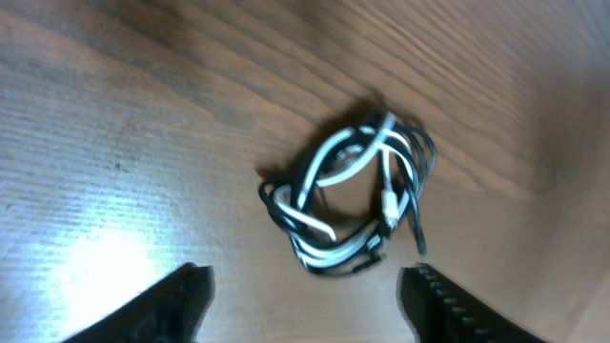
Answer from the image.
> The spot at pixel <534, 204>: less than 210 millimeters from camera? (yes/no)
No.
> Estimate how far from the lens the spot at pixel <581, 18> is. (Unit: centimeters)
About 30.8 centimeters.
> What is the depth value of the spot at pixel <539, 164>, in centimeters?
About 36.8 centimeters.
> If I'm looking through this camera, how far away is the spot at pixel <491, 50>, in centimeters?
About 25.8 centimeters.
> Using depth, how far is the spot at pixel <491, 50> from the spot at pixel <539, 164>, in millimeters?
About 191 millimeters.
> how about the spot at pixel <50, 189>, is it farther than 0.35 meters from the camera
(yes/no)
No.
